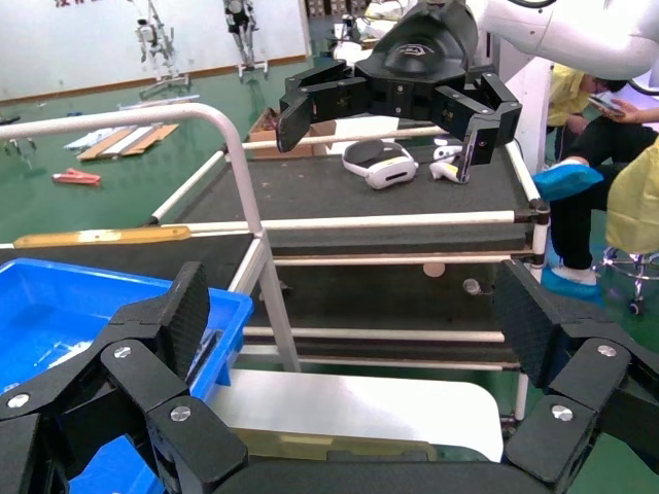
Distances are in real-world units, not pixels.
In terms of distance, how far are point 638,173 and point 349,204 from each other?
81.8 centimetres

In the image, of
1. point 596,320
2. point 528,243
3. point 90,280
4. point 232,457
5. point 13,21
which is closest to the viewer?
point 232,457

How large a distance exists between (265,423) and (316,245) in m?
0.569

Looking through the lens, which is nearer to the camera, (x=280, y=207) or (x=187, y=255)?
(x=187, y=255)

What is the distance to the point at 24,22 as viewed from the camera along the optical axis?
17.365ft

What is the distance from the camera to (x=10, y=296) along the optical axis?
0.589 m

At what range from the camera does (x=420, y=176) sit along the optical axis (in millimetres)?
1434

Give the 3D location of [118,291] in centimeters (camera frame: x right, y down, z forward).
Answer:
(-27.4, 5.8, 57.7)

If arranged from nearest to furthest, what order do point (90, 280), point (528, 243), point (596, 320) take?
point (596, 320), point (90, 280), point (528, 243)

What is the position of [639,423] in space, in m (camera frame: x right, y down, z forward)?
(0.069, 0.039, 0.098)

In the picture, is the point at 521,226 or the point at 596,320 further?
the point at 521,226

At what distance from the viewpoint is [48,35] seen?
5376 mm

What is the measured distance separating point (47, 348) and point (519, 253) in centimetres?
99.0

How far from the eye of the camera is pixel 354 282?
1.607 m

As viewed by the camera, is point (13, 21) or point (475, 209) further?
point (13, 21)

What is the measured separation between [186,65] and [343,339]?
17.311 feet

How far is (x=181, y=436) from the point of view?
8.0 centimetres

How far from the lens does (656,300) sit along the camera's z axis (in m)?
1.760

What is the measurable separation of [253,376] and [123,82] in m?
5.953

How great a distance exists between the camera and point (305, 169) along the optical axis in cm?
160.5

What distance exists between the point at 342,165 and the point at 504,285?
1482mm

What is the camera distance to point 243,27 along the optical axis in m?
5.239

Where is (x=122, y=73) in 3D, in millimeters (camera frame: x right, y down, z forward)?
(-2623, -2193, 5615)
